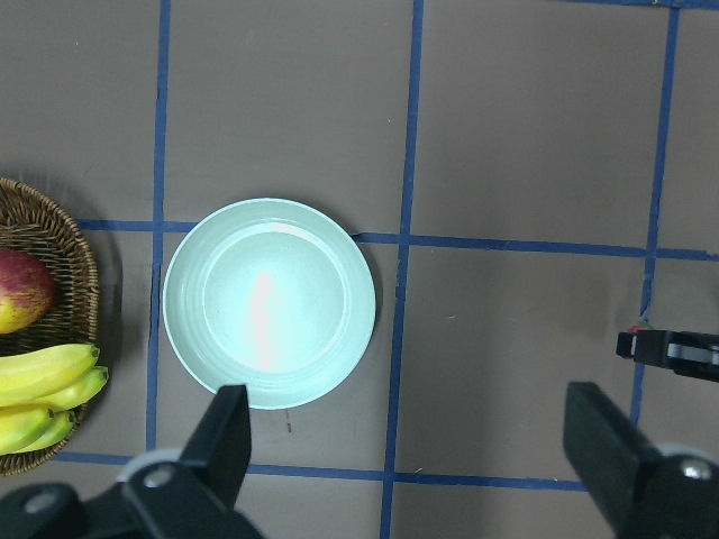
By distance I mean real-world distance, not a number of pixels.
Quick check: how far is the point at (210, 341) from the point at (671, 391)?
From the point at (210, 341) to the point at (671, 391) it is 0.456 m.
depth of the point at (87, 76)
The z-distance from the camera to the point at (87, 76) is 0.502 m.
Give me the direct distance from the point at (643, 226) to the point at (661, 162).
distance from the point at (643, 226) to the point at (661, 162) is roughly 0.063 m
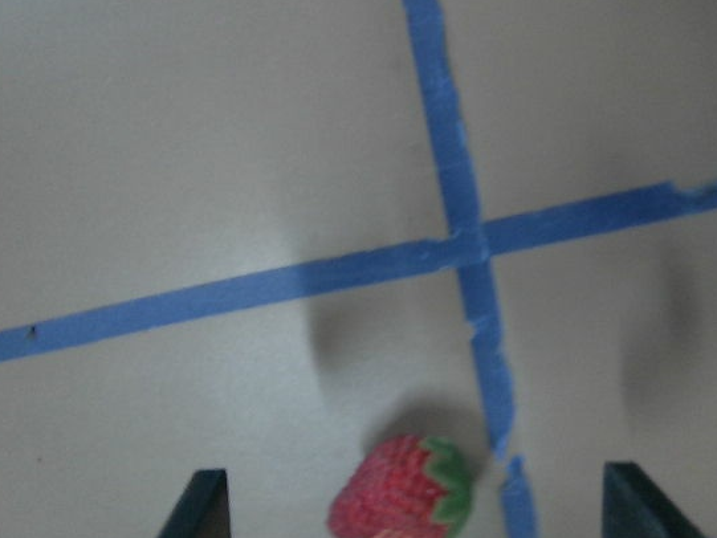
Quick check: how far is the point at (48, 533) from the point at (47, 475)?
From the point at (48, 533) to the point at (47, 475) it is 0.022 m.
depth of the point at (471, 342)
The z-distance from the camera to the point at (471, 342) is 0.175 m.
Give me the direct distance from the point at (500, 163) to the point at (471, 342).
distance from the point at (500, 163) to the point at (471, 342) is roughly 0.051 m
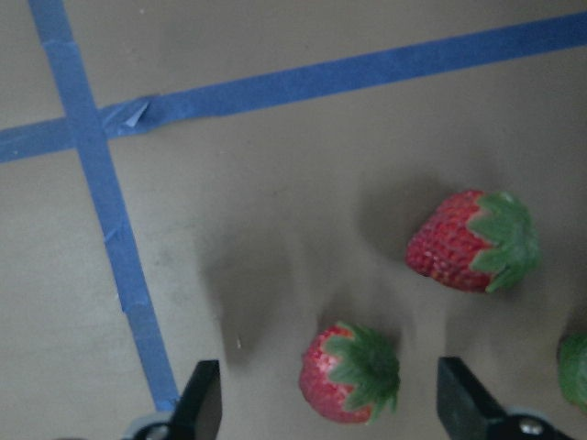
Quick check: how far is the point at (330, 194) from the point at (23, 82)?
From the point at (330, 194) to the point at (23, 82) it is 0.104 m.
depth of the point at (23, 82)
The z-distance from the camera to the point at (23, 82) is 0.133 m.
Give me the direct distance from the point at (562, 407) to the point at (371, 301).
distance from the point at (562, 407) to the point at (371, 301) is roughly 0.091 m
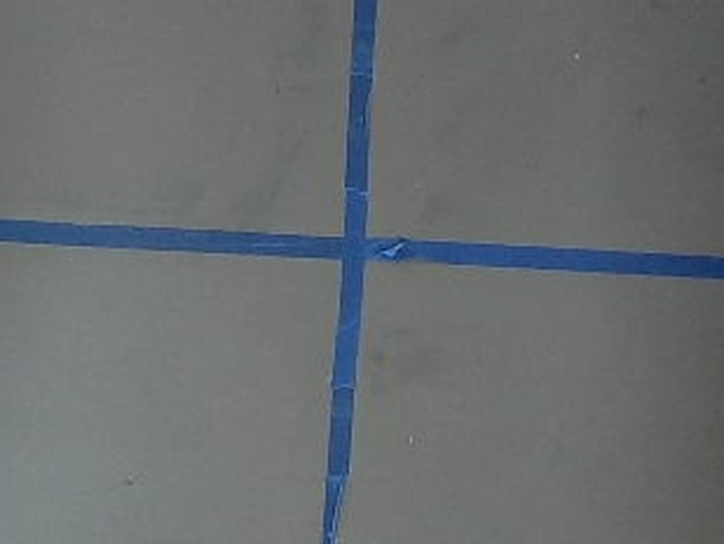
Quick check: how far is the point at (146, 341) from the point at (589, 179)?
From the point at (146, 341) to the point at (589, 179) it is 0.209 m.
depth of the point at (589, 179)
The z-distance from the camera to the point at (589, 179) is 0.496 m.
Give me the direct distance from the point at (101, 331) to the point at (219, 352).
distance from the point at (101, 331) to the point at (219, 352) is roughly 0.053 m
